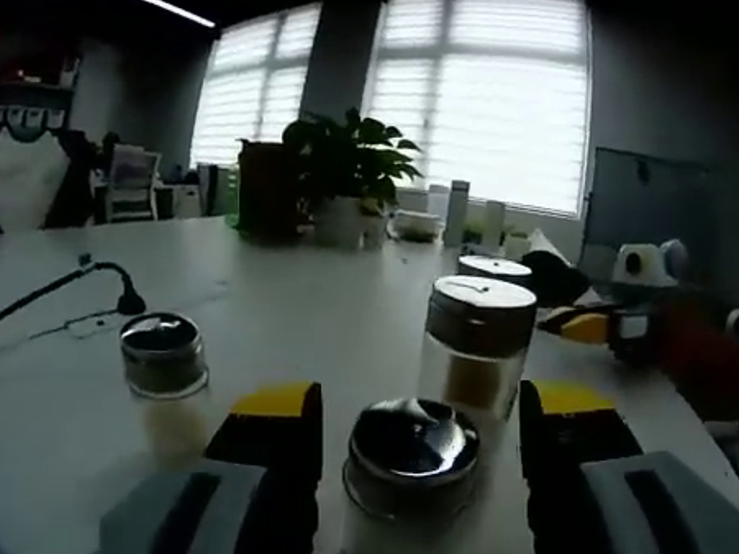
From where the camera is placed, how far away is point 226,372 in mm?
279

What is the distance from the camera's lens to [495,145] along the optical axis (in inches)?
86.60

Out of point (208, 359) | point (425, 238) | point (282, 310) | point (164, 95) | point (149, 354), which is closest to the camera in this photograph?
point (149, 354)

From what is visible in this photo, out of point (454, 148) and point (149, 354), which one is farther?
point (454, 148)

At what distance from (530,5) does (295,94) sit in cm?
224.2

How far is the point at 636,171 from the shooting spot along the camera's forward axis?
5.088ft

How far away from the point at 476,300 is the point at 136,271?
540mm

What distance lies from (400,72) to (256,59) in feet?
5.882

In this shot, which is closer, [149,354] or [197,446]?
[149,354]

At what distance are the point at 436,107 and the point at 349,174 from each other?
185.4 centimetres

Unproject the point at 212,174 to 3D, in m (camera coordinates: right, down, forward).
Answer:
(-0.789, -0.469, 1.515)

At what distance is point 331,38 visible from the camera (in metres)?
2.578

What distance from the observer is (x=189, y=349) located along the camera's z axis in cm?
14.4

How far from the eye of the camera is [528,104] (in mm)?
2026

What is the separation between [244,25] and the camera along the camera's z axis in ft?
10.105

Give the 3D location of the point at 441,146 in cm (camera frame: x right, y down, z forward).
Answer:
(52.3, -96.5, 238.6)

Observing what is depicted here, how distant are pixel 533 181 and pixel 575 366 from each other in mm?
2149

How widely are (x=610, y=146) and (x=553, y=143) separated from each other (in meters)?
0.422

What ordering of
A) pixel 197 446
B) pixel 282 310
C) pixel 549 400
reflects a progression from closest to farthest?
1. pixel 549 400
2. pixel 197 446
3. pixel 282 310

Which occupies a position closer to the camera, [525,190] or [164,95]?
[525,190]

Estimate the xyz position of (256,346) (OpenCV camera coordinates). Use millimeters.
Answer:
(-116, 72, 335)

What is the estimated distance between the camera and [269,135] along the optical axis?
311.1 cm

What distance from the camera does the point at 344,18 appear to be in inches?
97.62
